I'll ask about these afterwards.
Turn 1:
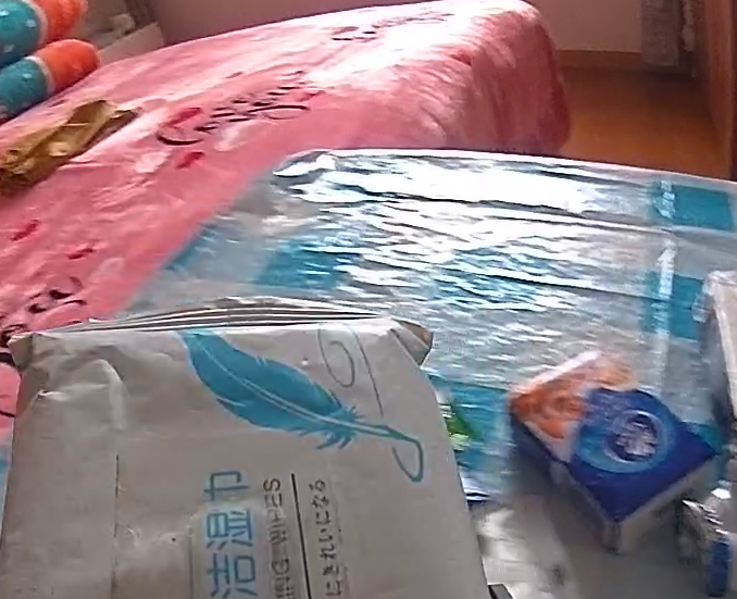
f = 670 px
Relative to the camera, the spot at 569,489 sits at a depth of 229 mm.
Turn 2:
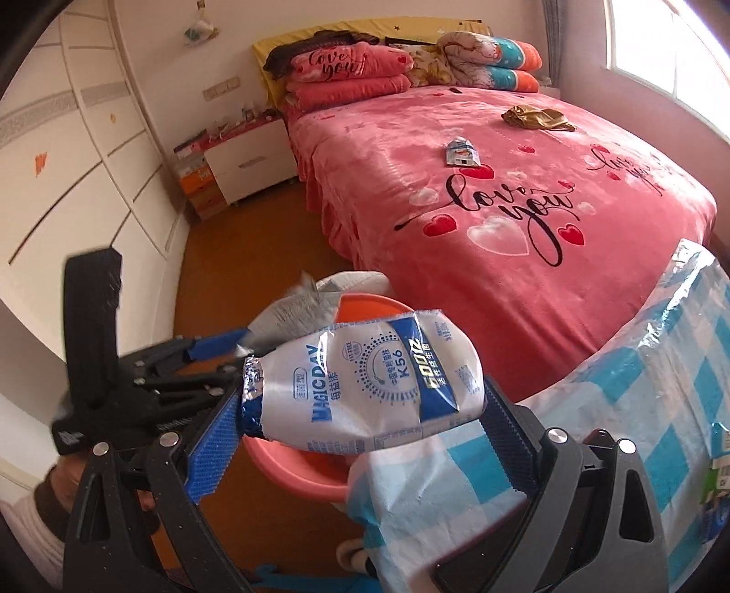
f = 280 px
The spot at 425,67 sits 1269 mm from the camera.
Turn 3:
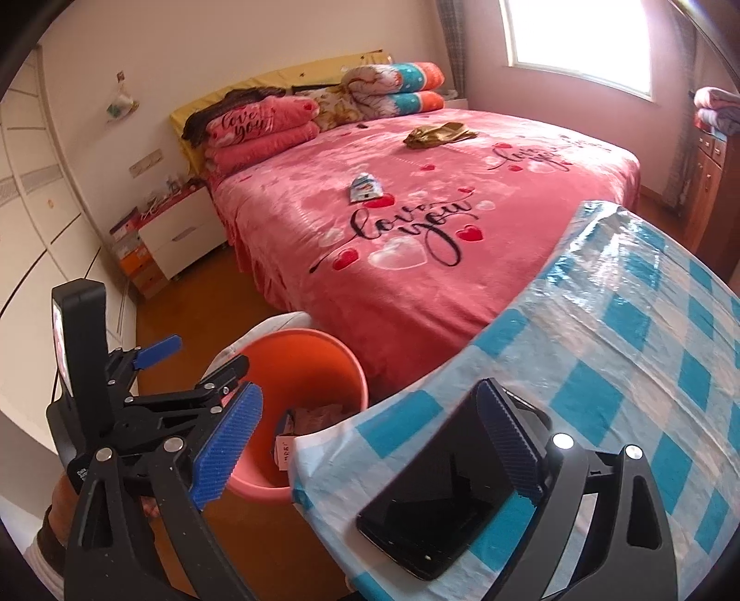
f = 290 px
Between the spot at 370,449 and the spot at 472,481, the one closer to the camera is the spot at 472,481.
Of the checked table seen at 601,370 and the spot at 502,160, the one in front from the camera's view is the checked table seen at 601,370.
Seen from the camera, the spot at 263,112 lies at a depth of 1174 mm.
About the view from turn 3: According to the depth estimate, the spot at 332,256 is 524 mm from the camera.
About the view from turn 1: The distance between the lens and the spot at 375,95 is 970 mm.
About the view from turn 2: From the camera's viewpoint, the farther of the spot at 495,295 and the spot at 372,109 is the spot at 372,109.
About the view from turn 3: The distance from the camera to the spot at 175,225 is 1330 mm.
